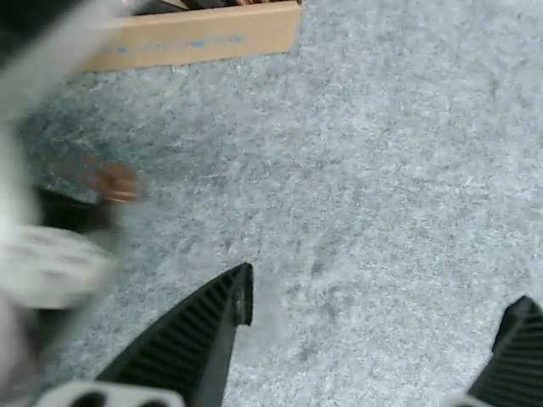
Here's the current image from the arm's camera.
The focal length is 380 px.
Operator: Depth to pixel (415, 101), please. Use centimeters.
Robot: 26.7 centimetres
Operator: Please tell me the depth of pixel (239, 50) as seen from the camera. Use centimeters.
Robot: 24.7 centimetres
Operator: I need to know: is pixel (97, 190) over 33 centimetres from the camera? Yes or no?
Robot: No
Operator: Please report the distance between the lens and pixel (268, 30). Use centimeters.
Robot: 22.9 centimetres
